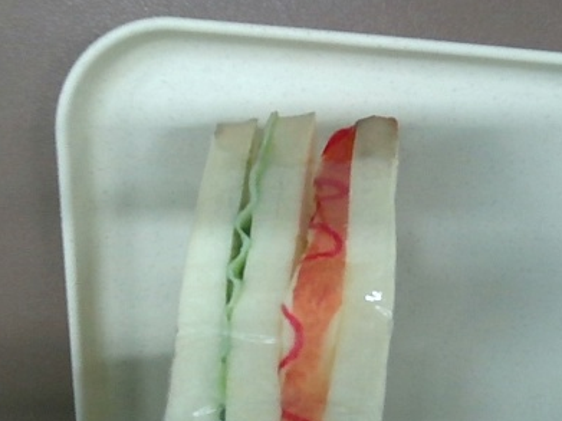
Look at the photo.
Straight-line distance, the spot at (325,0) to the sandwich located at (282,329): 10 cm.
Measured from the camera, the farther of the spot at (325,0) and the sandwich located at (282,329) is the spot at (325,0).
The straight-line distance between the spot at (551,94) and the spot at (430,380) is 11 cm.
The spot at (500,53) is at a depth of 17 cm.
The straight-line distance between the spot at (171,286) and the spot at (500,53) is 13 cm.
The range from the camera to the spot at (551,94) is 18 cm.
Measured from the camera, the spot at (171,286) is 19 cm away.
